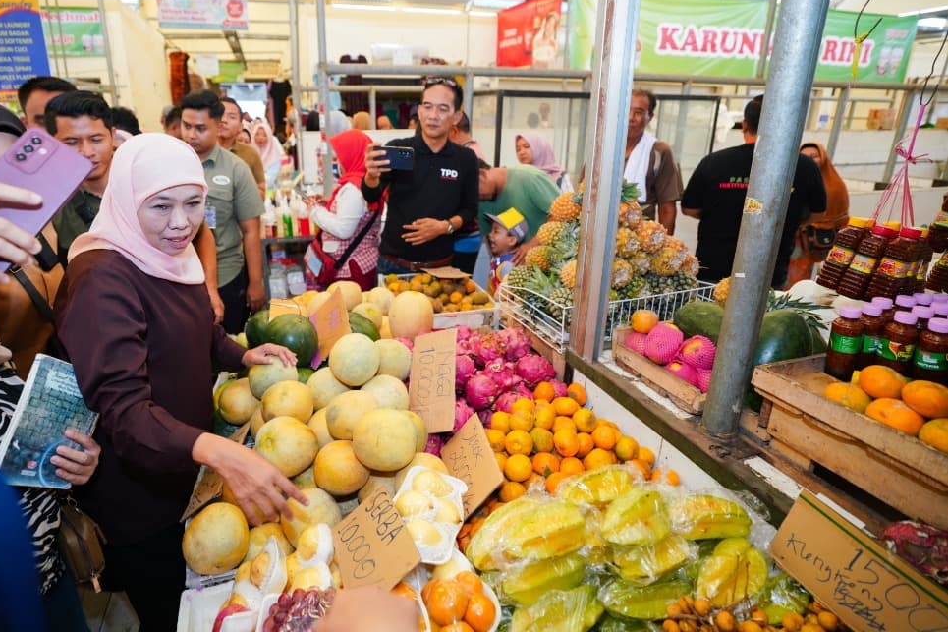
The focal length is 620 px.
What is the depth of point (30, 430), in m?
0.98
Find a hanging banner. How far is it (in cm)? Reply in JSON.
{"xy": [739, 38], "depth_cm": 493.7}
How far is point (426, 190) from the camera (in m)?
2.41
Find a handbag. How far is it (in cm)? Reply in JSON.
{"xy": [82, 545], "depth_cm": 120.1}
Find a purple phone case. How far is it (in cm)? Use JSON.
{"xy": [37, 177], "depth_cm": 76.5}
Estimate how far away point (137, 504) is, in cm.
123.6
